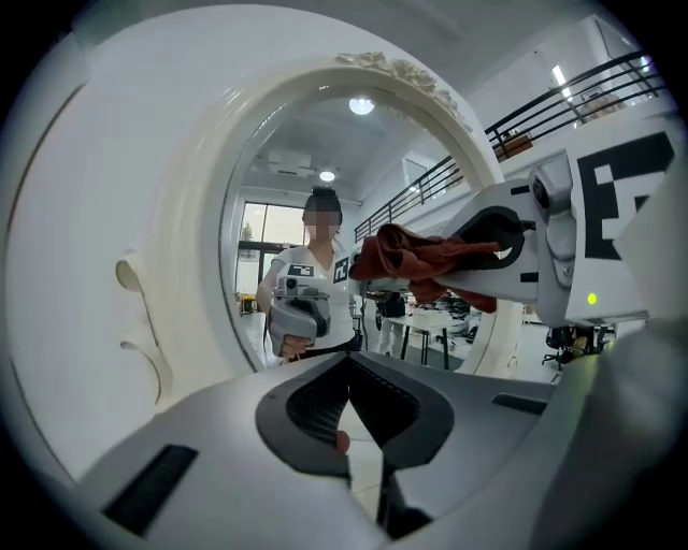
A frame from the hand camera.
point (200, 225) distance from lens: 0.088 meters
point (432, 290) distance from point (399, 231): 0.071 meters
point (487, 301) distance from viewpoint: 0.111 meters
point (435, 287) camera range: 0.149 meters
point (432, 290) farther than point (233, 375) by: 0.057 meters
point (399, 231) camera range: 0.129 meters
